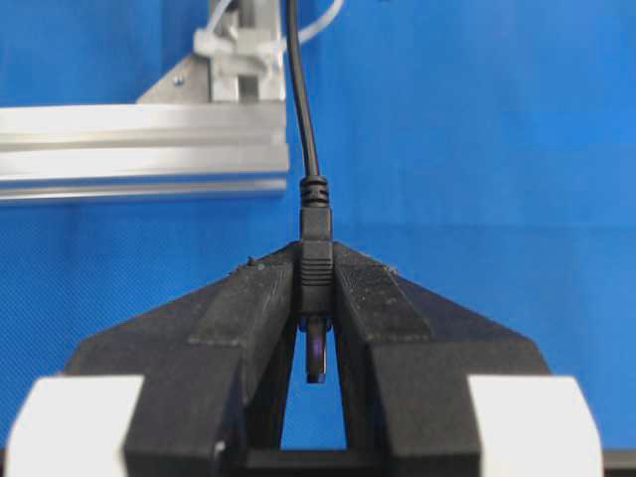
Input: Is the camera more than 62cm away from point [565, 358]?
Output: nope
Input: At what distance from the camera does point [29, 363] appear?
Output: 23.5cm
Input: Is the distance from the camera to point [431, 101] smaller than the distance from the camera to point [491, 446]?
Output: nope
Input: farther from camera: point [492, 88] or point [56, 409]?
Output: point [492, 88]
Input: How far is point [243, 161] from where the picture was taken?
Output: 24.1cm
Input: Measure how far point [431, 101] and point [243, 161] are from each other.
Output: 9.8cm
